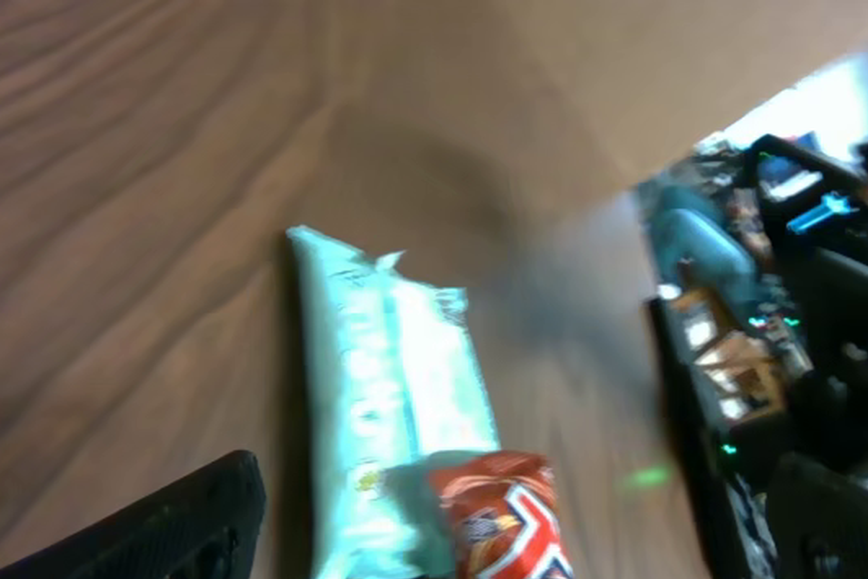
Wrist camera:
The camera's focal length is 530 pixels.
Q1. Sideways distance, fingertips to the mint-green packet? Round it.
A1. left: 4 cm

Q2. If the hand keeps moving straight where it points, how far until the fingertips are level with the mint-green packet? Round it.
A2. 7 cm

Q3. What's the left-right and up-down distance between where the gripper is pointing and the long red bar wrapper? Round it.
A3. left: 0 cm, down: 6 cm

